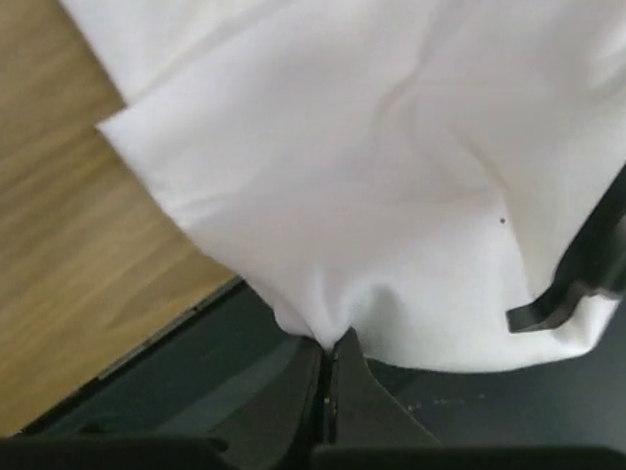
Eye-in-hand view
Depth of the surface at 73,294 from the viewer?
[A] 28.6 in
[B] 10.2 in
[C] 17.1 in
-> B
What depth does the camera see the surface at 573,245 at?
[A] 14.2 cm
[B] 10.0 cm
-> A
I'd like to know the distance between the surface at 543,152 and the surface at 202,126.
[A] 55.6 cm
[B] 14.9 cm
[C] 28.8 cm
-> B
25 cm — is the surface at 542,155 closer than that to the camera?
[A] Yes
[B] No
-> A
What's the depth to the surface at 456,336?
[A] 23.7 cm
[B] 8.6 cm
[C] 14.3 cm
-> C
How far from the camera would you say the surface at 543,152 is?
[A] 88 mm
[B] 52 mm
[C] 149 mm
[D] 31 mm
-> C
